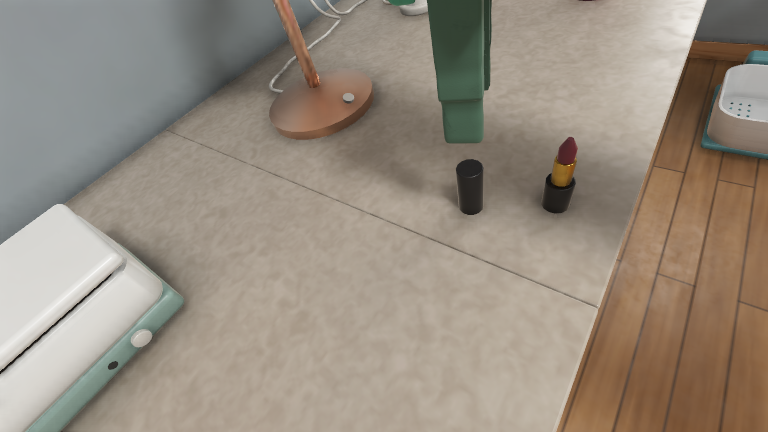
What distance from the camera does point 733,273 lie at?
96.7 centimetres

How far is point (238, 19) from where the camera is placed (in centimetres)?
55.2

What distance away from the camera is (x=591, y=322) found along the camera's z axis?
22.2 cm

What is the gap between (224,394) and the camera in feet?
0.804

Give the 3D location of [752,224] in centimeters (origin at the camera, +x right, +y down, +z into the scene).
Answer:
(110.3, 2.5, 104.0)

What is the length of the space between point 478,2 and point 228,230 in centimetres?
30.1

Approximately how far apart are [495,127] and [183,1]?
0.463m

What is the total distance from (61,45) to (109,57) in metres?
0.046

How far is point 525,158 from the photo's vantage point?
32.3 centimetres

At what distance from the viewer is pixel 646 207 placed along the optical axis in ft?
3.777

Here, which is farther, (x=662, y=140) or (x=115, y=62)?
(x=662, y=140)

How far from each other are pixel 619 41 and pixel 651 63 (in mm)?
57

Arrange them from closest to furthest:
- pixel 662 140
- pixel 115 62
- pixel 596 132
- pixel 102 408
pixel 102 408, pixel 596 132, pixel 115 62, pixel 662 140

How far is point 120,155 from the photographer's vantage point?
1.584 ft

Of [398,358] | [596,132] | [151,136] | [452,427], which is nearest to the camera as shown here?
[452,427]

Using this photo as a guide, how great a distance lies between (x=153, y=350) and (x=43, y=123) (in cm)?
33.2

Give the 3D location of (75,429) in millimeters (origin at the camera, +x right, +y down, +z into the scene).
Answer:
(-225, 155, 253)

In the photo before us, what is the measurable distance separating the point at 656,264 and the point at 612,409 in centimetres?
45.4

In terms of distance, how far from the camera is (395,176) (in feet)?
1.134

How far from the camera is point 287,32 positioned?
38.3 cm

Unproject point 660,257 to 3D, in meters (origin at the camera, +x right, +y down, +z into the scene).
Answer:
(0.827, 0.124, 1.038)

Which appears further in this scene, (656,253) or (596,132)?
(656,253)

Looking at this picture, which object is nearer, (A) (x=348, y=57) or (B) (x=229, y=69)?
(A) (x=348, y=57)
